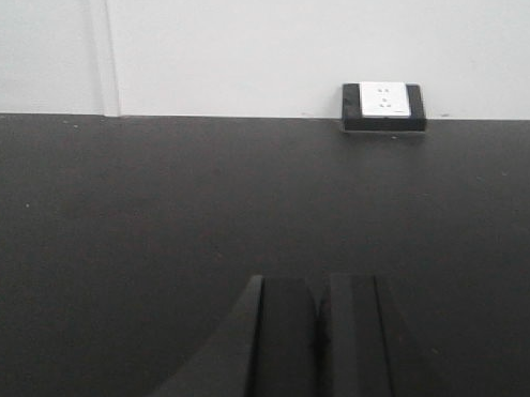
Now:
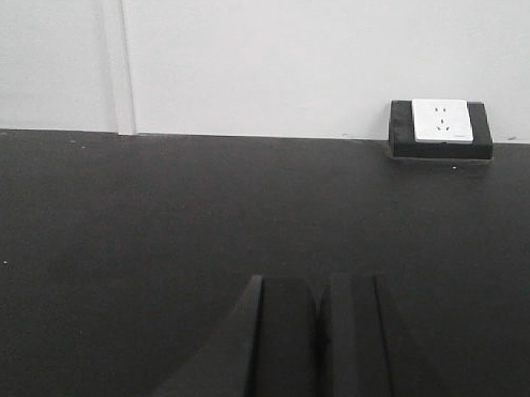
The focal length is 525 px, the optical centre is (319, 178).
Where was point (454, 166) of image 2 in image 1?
[394, 137]
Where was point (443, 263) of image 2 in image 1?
[374, 201]
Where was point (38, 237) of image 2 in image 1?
[48, 189]
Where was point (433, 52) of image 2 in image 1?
[376, 42]
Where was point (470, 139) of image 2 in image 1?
[408, 114]
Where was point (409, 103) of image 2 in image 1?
[357, 85]
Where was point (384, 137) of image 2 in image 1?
[338, 116]
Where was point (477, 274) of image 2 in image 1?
[398, 207]
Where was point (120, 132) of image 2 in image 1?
[106, 114]
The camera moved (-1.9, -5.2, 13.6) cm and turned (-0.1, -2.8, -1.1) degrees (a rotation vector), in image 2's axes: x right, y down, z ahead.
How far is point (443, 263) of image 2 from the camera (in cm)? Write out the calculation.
Match in image 1: (374, 201)
Lens distortion: small
With the camera's turn undone = (374, 201) rotated by (0.1, 2.8, 1.1) degrees = (400, 202)
Shift in y = 202 - 263 = -61 px
Pixels from centre = 202 - 178 = 24 px
Depth = (focal length * move down - pixels from centre * move ahead) / shift = (525 * (-5.2) - 24 * 13.6) / (-61) = (-2730 - 326.4) / (-61) = -3056.4 / (-61) = 50.1 cm
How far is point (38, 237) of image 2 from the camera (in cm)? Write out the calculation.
Match in image 1: (48, 189)
Lens distortion: small
With the camera's turn undone = (48, 189) rotated by (0.1, 2.8, 1.1) degrees = (80, 183)
Shift in y = 183 - 237 = -54 px
Pixels from centre = 183 - 178 = 5 px
Depth = (focal length * move down - pixels from centre * move ahead) / shift = (525 * (-5.2) - 5 * 13.6) / (-54) = (-2730 - 68) / (-54) = -2798 / (-54) = 51.8 cm
